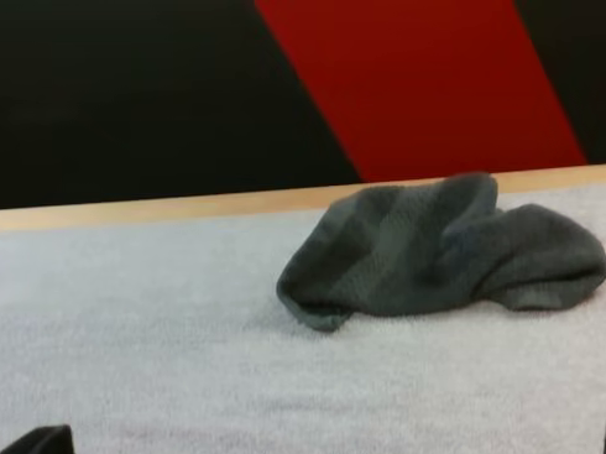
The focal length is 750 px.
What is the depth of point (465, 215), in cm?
59.9
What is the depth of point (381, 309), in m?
0.584
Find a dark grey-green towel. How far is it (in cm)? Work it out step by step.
Location: (392, 250)
Opposite edges: (288, 263), (591, 234)
Apparent span = sqrt((591 - 288)^2 + (263 - 234)^2) = 304 px
Physical span ≈ 22.7 cm
Distance = focal length * physical span / apparent span = 750 * 22.7 / 304 = 56.0 cm
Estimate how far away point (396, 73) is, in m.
0.867
